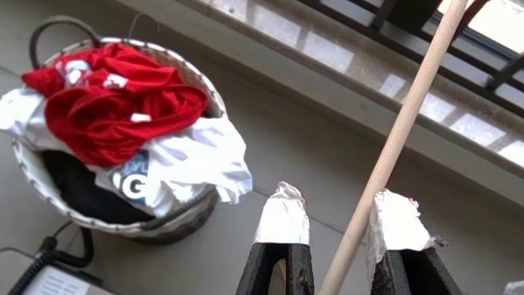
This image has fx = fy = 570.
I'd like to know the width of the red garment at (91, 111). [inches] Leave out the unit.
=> 9
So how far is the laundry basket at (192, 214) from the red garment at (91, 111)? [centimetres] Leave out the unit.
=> 24
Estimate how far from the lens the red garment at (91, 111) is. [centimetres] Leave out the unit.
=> 92
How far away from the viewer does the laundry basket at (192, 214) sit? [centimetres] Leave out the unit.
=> 102
